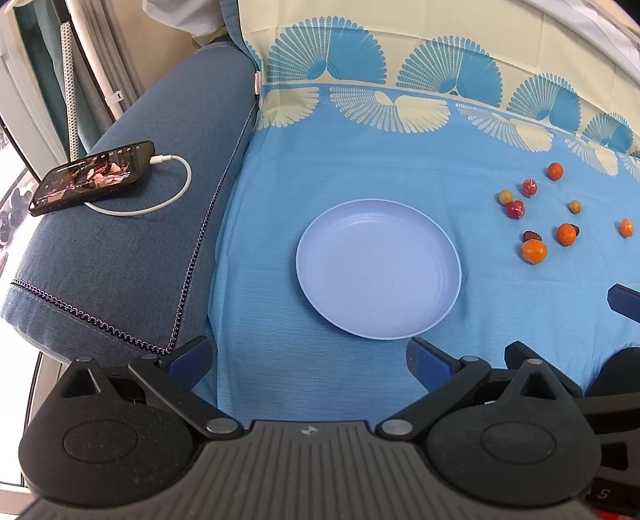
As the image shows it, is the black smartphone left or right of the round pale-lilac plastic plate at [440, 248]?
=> left
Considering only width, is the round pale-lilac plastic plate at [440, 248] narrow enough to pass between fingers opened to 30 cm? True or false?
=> true
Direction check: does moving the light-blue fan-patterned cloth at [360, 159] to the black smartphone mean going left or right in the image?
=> left
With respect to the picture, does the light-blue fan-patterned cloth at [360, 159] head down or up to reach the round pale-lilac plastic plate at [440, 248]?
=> down
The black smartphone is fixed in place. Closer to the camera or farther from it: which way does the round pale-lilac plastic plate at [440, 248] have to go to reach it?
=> closer
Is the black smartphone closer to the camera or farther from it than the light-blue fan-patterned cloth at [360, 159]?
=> closer
